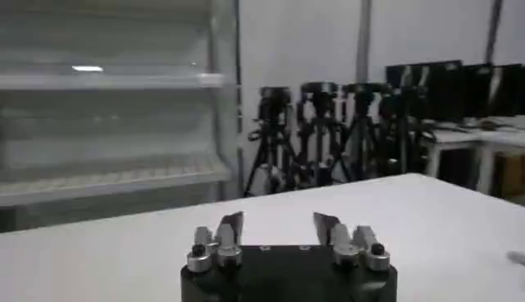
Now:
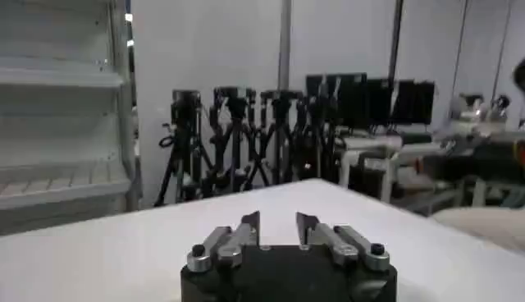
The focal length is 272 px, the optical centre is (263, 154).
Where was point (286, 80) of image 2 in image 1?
[365, 72]
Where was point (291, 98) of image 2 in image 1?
[374, 90]
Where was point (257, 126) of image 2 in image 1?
[338, 120]
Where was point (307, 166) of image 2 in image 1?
[392, 160]
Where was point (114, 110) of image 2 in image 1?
[211, 107]
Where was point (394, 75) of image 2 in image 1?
[491, 60]
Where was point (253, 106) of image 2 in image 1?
[334, 100]
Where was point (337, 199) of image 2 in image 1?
[445, 192]
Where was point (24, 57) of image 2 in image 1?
[144, 65]
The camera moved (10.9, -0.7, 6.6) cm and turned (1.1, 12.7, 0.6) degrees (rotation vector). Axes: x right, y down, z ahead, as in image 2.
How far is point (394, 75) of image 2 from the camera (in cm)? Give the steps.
Same point in image 1: (491, 60)
Lens distortion: small
Without the rotation = (491, 60) rotated by (-1.1, -12.7, -0.6) degrees = (401, 76)
Disparity in x = 401 - 394 = 7 px, too small to triangulate
Estimated depth ≈ 252.4 cm
